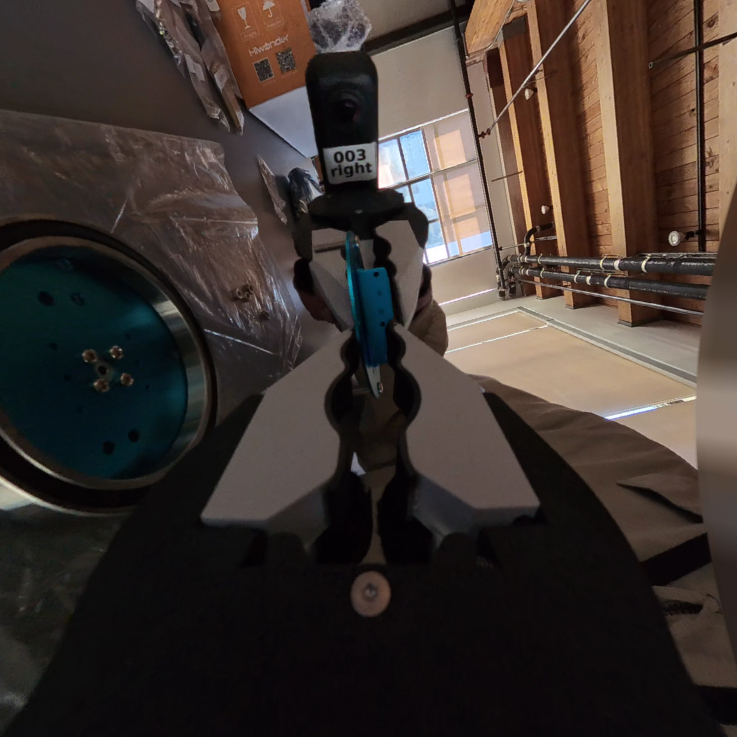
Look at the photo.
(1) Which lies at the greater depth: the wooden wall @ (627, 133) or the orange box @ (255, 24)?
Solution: wooden wall
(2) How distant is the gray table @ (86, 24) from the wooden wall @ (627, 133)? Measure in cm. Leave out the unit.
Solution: 429.3
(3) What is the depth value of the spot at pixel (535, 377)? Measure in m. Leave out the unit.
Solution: 3.322
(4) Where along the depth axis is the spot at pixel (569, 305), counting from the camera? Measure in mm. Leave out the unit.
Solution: 4743
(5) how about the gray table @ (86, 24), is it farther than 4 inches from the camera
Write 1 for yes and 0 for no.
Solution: 1
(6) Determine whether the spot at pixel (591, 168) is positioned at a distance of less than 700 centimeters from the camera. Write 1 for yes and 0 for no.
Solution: 1
